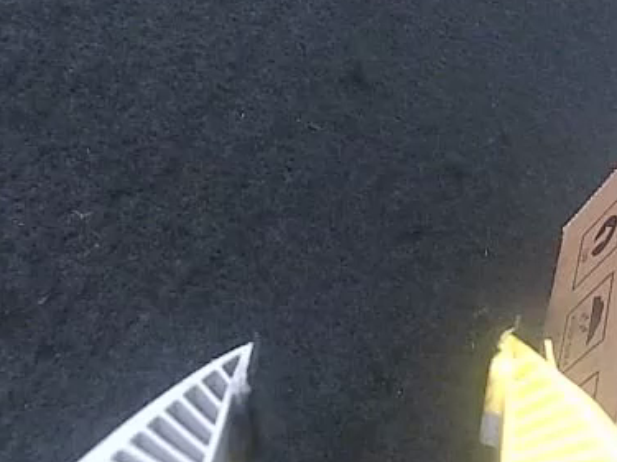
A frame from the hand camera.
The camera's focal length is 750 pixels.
Question: Is distance camera to the surface at 112,212 smaller than 40 cm? Write 1 for yes and 0 for no.
Answer: 1

Question: Tell me the depth offset from the surface at 2,342 to the surface at 122,60. Report lengths in centimeters.
Answer: 6.1

Question: Is the camera more than 10 cm away from the surface at 377,370? Write 1 for yes and 0 for no.
Answer: 1

